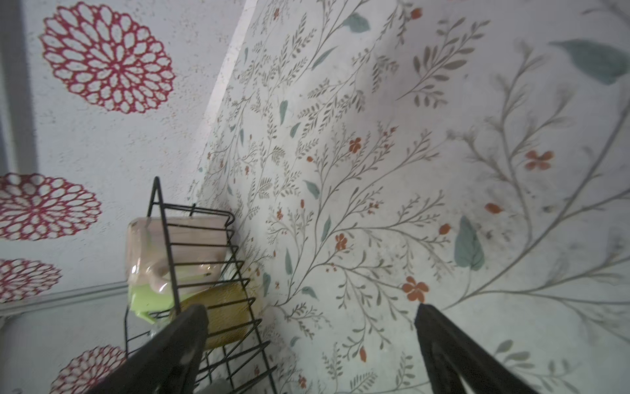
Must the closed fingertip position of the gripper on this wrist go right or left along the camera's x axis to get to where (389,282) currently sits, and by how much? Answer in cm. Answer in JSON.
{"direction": "right", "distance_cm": 6.4}

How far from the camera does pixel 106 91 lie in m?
0.405

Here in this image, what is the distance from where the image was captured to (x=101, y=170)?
1.629 feet

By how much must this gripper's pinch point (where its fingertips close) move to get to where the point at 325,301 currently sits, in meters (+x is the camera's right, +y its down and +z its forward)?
(0.014, 0.056, 0.139)

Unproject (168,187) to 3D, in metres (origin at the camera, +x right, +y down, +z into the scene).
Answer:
(-0.398, -0.013, 0.610)

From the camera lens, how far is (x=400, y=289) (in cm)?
18.0

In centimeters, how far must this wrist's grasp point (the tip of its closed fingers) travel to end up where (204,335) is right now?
4.8

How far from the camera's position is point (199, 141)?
1.811 feet

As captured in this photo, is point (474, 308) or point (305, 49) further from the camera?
point (305, 49)

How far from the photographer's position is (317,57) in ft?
0.852

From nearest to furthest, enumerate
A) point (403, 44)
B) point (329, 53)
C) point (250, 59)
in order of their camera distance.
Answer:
point (403, 44), point (329, 53), point (250, 59)

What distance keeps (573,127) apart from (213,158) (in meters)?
0.507

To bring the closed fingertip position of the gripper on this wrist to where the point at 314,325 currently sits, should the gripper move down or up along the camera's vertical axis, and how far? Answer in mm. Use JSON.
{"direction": "down", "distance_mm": 87}

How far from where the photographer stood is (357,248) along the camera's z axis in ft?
0.686

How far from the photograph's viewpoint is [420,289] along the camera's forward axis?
0.553 ft

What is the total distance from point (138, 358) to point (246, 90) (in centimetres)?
38.8

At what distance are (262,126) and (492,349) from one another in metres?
0.335

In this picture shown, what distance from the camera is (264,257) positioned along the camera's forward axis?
0.319 metres

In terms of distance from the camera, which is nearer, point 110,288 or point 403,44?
point 403,44

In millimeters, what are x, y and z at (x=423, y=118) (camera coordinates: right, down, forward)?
(87, -55, 172)

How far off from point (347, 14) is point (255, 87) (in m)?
0.188

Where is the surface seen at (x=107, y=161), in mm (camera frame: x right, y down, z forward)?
(-456, -65, 490)

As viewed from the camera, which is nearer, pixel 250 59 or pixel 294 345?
pixel 294 345

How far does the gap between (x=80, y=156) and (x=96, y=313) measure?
57.2cm

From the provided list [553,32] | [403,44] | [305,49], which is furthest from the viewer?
[305,49]

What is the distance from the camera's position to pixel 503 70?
0.457ft

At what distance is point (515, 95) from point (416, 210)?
0.294 feet
